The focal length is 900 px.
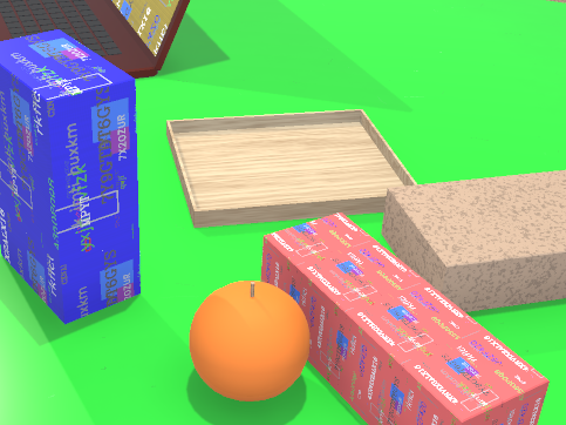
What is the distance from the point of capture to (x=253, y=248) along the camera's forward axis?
0.732m

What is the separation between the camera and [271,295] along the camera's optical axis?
0.566m

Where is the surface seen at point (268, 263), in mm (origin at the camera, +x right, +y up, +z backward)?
(-10, -36, -634)

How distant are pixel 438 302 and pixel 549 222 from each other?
0.175 metres

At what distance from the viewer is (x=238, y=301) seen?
55.7cm

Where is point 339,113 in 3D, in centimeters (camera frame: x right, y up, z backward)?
(5.8, 10.2, -92.3)

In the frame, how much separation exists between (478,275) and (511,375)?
14.6 cm

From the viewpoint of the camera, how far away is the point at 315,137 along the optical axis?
35.34 inches

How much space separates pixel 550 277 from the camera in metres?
0.684

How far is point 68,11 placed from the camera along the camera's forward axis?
3.715 ft

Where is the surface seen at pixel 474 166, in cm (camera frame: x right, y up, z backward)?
(18.5, 4.5, -87.4)

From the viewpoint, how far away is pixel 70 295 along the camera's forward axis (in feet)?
2.056

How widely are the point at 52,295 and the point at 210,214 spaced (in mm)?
162

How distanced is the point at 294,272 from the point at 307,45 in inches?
22.33

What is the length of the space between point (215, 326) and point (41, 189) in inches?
6.00

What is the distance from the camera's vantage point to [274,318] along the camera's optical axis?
55.2 cm

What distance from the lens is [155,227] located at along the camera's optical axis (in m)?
0.749
